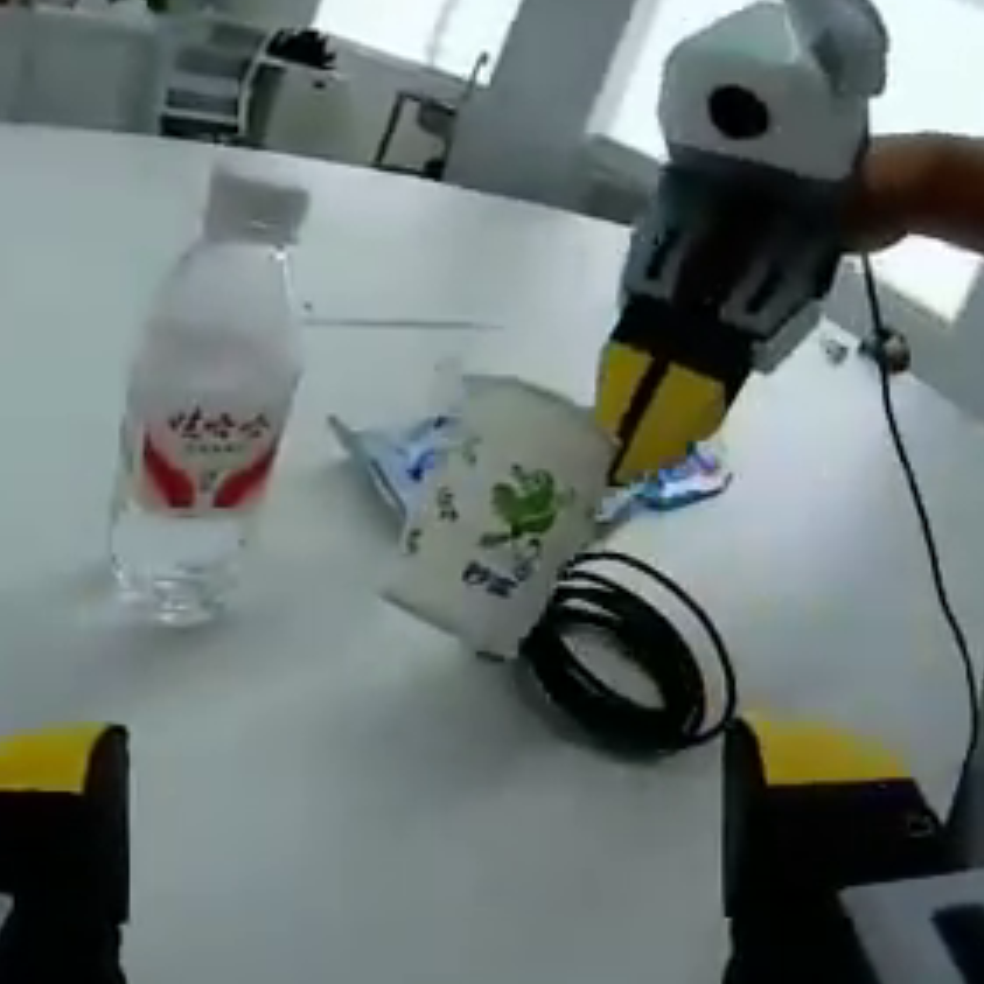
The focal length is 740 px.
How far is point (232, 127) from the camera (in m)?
3.27
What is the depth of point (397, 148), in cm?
343.7
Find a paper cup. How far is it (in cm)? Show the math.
Position in the image: (520, 484)
Endpoints: (457, 635), (556, 392)
Size in the image = √((556 - 457)² + (635 - 392)²) = 262 px
Actual size ≈ 8.8 cm
Distance from the camera = focal length × actual size / size in the image = 740 × 8.8 / 262 = 24.9 cm
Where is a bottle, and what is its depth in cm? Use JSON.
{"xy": [222, 341], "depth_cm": 22.0}
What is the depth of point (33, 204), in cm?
60.9
